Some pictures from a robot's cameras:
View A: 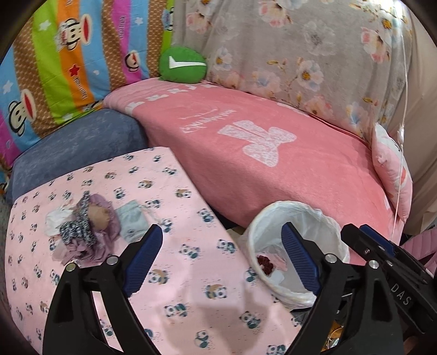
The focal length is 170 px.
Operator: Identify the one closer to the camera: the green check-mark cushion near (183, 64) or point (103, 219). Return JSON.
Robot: {"estimate": "point (103, 219)"}
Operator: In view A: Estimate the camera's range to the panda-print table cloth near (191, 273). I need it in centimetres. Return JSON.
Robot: {"estimate_cm": 24.9}
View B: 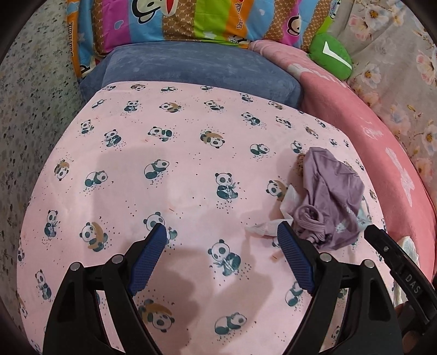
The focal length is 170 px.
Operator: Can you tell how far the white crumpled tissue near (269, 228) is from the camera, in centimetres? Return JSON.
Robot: {"estimate_cm": 15.8}
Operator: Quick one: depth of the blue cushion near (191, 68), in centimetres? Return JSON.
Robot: {"estimate_cm": 36.2}
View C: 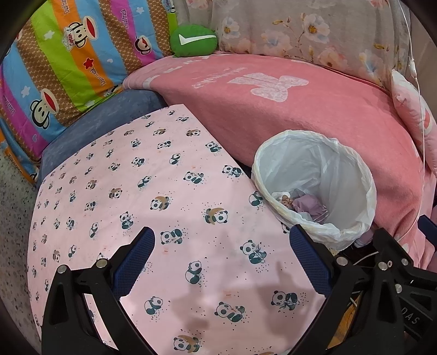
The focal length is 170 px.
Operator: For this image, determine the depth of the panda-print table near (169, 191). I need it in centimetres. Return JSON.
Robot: {"estimate_cm": 28.3}
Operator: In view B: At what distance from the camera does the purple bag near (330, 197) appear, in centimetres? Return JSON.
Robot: {"estimate_cm": 17.8}
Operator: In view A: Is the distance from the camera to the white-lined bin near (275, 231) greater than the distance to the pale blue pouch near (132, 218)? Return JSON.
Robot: {"estimate": true}
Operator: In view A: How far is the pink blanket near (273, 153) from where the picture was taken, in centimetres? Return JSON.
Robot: {"estimate_cm": 47.3}
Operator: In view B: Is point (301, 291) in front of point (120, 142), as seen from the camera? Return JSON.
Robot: {"estimate": true}
